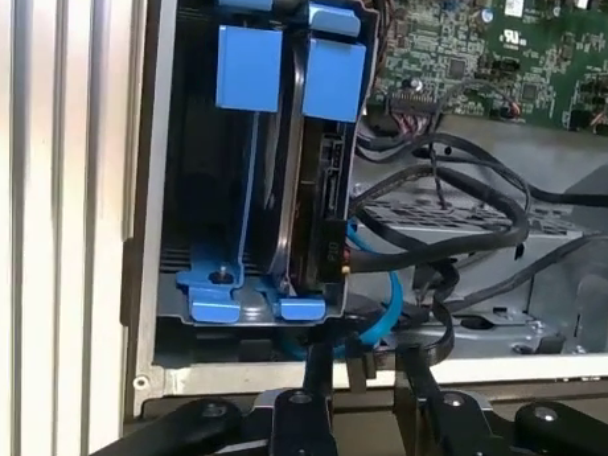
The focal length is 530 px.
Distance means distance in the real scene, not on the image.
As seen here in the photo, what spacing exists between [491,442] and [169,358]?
11.0 cm

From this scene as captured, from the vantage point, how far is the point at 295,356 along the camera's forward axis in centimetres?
18.4

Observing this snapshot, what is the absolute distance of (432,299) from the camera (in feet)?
0.86

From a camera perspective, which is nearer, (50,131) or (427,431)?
(427,431)

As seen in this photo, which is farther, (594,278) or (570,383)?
(594,278)

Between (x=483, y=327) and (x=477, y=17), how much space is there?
194 mm

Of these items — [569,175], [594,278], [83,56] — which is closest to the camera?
[594,278]

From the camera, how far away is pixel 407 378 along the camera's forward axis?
133mm

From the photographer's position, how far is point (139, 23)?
0.994 ft

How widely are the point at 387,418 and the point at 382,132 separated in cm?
18.9

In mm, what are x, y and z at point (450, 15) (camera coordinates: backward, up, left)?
(-321, 134, -92)

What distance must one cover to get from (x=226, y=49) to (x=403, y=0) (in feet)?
0.61

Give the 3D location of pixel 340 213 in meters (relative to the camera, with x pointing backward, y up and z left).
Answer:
(-0.188, 0.005, -0.013)

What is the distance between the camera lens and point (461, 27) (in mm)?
325

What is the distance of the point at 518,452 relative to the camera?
104 millimetres

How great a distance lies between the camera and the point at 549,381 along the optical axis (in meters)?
0.21

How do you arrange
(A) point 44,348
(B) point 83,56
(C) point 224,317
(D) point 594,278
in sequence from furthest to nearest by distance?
(A) point 44,348, (B) point 83,56, (D) point 594,278, (C) point 224,317

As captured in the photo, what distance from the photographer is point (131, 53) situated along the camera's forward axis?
1.000 feet

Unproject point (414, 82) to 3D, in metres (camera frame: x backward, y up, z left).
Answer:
(-0.315, 0.089, -0.068)

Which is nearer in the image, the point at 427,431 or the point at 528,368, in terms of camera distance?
the point at 427,431

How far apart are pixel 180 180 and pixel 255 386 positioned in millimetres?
165

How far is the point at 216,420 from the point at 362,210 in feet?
0.54

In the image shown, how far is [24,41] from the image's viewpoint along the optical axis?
11.28 inches
